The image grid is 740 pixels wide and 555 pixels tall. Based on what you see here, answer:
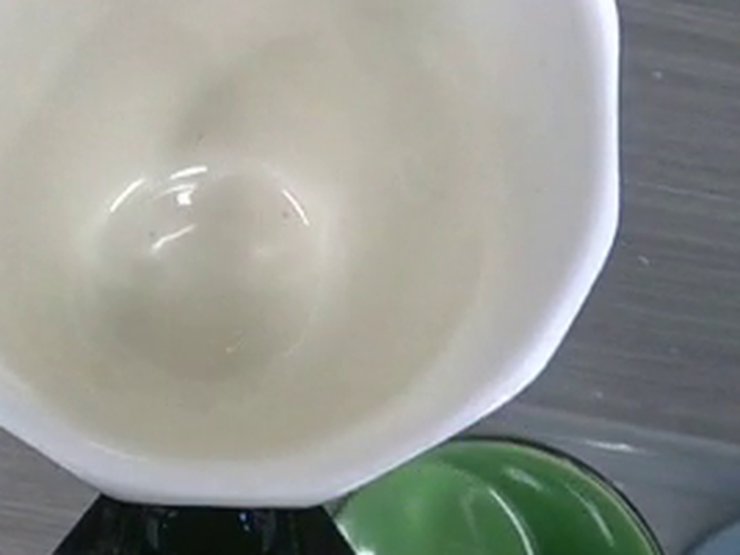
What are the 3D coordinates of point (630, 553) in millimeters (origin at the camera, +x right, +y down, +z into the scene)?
(69, 74, 294)

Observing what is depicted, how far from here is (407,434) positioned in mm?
110

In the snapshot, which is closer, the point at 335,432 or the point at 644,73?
the point at 335,432

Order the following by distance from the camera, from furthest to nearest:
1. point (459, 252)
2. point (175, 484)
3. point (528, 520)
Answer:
point (528, 520) → point (459, 252) → point (175, 484)

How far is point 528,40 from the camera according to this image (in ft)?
0.400

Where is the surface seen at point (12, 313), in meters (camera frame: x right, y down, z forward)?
(-0.041, 0.004, 0.120)

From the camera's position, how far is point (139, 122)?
0.455 feet

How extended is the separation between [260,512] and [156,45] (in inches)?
2.30

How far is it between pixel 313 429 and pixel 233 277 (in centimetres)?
3.0

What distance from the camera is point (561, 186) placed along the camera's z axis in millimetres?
119

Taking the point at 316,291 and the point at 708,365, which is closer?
the point at 316,291

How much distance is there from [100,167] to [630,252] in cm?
31.2

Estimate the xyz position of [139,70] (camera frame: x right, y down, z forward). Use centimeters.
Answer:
(-2.9, -2.6, 13.6)

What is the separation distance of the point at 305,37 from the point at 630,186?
12.12 inches

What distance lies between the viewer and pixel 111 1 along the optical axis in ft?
0.424

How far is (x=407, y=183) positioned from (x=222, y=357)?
31 mm

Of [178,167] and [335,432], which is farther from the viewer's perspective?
[178,167]

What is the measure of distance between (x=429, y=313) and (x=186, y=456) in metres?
0.033

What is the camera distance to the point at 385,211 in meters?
0.135

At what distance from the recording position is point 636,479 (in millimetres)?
408

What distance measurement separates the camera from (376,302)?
0.132 metres

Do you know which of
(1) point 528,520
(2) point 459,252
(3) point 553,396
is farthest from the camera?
(3) point 553,396

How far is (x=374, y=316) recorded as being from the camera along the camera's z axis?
131 mm
